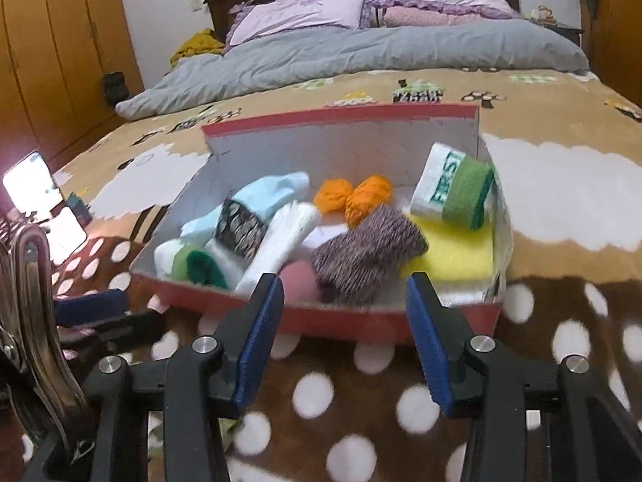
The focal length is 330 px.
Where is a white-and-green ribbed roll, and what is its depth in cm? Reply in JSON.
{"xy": [453, 187], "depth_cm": 21.8}
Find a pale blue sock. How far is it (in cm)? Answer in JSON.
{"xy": [268, 189], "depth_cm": 30.2}
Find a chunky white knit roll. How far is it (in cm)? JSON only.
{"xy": [287, 236], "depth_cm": 23.2}
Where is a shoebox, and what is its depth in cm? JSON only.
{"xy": [345, 321], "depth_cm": 18.4}
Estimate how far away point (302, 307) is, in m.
0.18
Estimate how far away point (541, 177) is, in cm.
32.3
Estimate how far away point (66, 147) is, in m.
1.69
